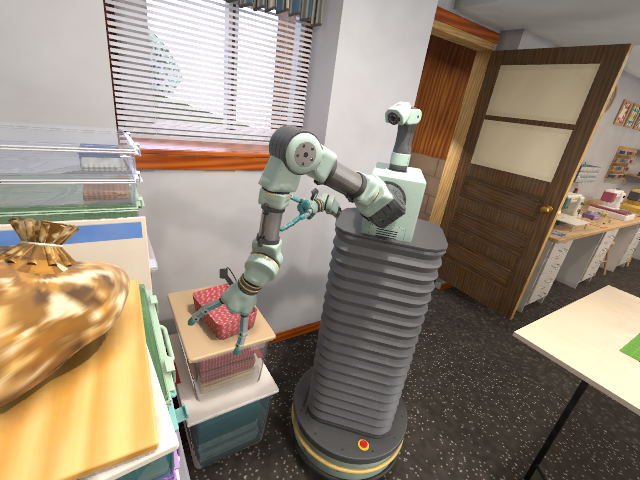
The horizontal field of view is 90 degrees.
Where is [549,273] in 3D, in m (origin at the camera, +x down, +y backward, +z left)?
(0.308, -2.953, -2.109)

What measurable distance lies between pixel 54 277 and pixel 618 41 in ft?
11.52

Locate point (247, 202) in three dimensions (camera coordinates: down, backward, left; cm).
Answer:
(-19.8, -169.5, 38.3)

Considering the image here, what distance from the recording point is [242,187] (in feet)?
5.41

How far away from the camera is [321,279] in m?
2.22

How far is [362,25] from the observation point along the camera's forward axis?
1645mm

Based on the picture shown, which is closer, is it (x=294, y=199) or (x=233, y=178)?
(x=294, y=199)

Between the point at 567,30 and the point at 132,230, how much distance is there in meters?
3.01

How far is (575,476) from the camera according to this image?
1611 millimetres

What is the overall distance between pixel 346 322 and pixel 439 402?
115.7 cm

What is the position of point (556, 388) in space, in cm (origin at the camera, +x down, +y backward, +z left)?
(99.9, -216.1, -159.1)

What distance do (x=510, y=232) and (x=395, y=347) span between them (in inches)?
72.71

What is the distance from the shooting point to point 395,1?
1.69 metres

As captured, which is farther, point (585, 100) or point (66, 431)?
point (585, 100)

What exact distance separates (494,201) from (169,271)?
2.42 m

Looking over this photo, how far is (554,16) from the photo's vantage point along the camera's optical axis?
6.680ft

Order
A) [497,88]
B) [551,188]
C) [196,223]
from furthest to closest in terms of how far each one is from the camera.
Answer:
1. [497,88]
2. [551,188]
3. [196,223]

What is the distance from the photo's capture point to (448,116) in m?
3.25

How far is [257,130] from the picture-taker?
1815 millimetres

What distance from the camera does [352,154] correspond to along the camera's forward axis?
193.4 cm

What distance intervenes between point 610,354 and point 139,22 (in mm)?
2173

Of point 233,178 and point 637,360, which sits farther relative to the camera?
point 233,178

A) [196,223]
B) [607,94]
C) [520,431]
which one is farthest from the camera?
[607,94]
